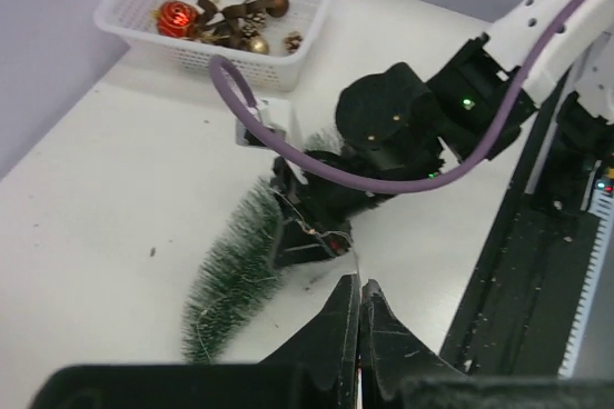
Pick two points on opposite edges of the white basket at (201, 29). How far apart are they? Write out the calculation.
Real size ≈ 33.4 cm
Edge pixels: (101, 29), (319, 29)
Size in pixels = 319 - 101 = 218 px
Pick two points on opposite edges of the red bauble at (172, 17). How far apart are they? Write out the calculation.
Real size ≈ 5.8 cm
Edge pixels: (158, 15), (194, 22)
Size in pixels = sqrt((194 - 158)^2 + (22 - 15)^2) = 37 px
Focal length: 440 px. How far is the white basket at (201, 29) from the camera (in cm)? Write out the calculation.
Depth = focal length * real size / size in pixels = 440 * 33.4 / 218 = 67.4 cm
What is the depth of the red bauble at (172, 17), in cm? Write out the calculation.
Depth = focal length * real size / size in pixels = 440 * 5.8 / 37 = 69.0 cm
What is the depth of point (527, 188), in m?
0.650
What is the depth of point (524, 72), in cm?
32.6
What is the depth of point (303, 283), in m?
0.588
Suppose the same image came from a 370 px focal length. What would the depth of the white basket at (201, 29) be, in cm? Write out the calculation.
Depth = focal length * real size / size in pixels = 370 * 33.4 / 218 = 56.7 cm
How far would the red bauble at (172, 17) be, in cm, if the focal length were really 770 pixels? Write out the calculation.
Depth = focal length * real size / size in pixels = 770 * 5.8 / 37 = 120.7 cm
